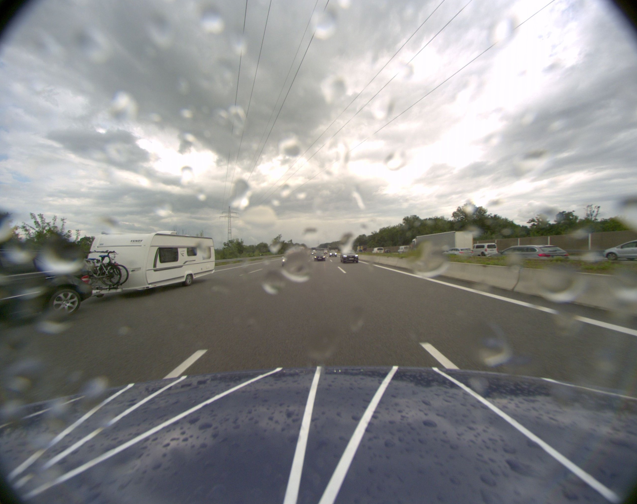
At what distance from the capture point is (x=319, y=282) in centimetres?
1183

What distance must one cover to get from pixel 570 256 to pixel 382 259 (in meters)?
14.2

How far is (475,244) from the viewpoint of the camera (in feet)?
105

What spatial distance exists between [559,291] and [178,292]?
13.5m

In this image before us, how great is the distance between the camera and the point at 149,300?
27.7ft

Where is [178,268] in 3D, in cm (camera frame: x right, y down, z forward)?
(-641, 75, 1032)

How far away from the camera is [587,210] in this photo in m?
33.5

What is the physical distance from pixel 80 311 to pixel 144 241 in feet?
11.1

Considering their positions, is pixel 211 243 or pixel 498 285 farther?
pixel 211 243

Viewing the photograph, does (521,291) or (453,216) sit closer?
(521,291)

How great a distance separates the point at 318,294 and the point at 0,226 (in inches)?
796

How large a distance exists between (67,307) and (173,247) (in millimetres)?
4412

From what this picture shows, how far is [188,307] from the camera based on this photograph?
7165mm

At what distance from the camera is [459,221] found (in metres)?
62.3

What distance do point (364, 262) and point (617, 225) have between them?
44.5m

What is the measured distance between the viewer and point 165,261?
9.60 metres

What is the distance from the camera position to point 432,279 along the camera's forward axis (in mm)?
12082

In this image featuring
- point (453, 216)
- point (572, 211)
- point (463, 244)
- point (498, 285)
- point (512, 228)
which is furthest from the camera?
point (453, 216)

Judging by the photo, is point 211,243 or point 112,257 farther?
point 211,243

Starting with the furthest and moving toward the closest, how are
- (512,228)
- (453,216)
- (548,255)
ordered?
1. (453,216)
2. (512,228)
3. (548,255)

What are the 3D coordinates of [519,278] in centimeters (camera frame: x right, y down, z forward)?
(669, 87, 745)

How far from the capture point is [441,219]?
2812 inches

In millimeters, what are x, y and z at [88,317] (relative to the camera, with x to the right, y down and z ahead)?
(-6451, 1825, 6349)
